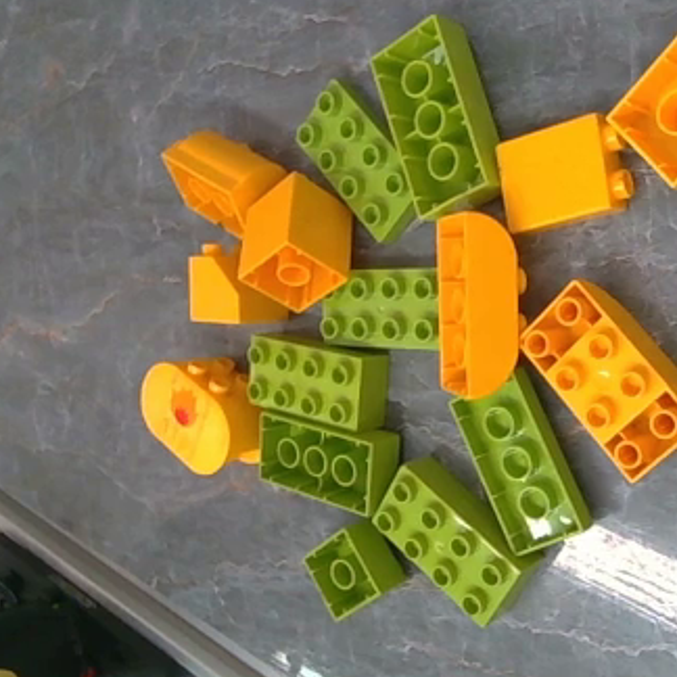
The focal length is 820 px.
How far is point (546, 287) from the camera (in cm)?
29.8
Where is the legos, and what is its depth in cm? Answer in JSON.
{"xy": [464, 368], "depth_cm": 28.2}
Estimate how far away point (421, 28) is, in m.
0.287
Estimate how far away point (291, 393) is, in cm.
35.0
